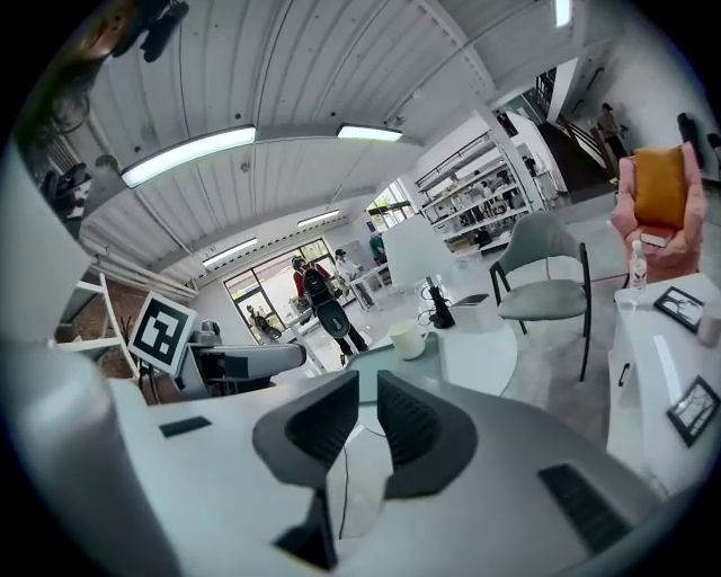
measured depth of the spot at pixel (457, 191) (m): 2.74
distance the spot at pixel (481, 232) to the cup at (408, 343) (m): 3.52
the spot at pixel (481, 232) vs the cup at (408, 343) closest: cup at (408, 343)
